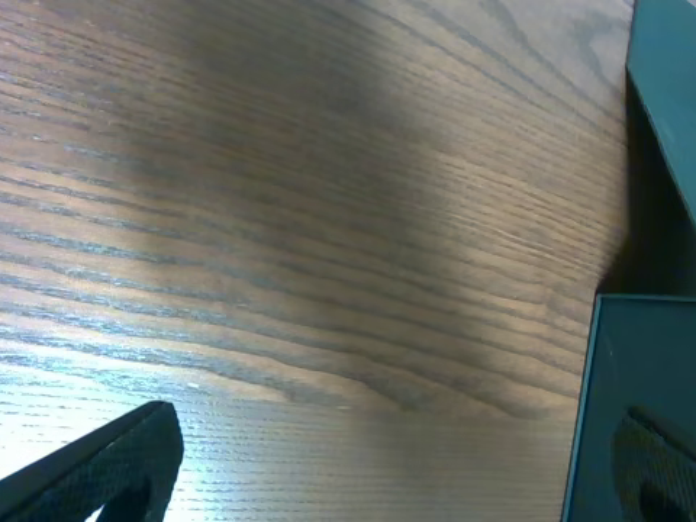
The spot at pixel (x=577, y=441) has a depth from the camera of 287 mm.
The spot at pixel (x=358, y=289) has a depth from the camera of 239 mm.
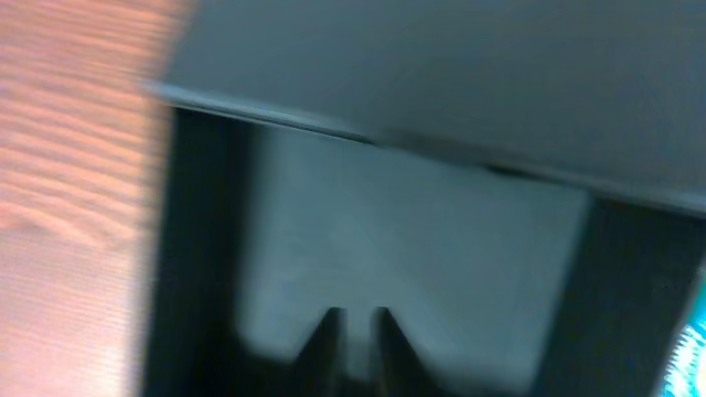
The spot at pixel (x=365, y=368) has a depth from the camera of 211 mm.
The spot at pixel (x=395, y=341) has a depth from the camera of 73 mm.
